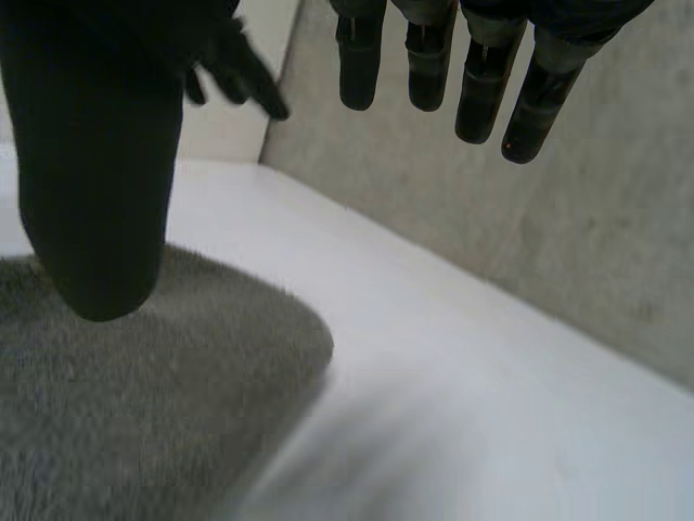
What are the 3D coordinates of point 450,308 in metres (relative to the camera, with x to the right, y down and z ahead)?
(0.145, 0.070, 0.577)

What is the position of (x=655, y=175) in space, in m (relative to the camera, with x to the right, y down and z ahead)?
(0.409, -0.107, 0.553)

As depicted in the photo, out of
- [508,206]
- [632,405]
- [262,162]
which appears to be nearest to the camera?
[632,405]

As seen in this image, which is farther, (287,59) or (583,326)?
(287,59)

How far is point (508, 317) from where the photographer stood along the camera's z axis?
60.5cm

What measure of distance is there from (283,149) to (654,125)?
2.206 feet

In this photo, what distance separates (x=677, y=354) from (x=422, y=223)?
40.9 cm

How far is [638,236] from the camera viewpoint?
0.571 meters

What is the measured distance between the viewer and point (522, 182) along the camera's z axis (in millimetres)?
654

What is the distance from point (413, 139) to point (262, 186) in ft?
0.981

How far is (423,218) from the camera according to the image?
761mm

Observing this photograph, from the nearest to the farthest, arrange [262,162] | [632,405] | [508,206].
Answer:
[632,405] < [508,206] < [262,162]

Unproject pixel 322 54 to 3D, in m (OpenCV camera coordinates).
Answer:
(-0.041, -0.406, 0.855)

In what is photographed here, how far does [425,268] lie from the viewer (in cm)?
68.3

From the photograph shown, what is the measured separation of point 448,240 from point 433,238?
0.093ft

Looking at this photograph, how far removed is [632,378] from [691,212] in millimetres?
224

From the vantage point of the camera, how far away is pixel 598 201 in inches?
23.44

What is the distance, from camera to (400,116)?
2.517ft

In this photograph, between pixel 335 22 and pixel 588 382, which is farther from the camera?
pixel 335 22

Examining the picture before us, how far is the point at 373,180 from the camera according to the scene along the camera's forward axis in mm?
815

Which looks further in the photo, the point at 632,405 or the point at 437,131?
the point at 437,131

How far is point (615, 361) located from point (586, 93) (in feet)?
1.218

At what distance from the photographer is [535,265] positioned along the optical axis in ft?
2.148
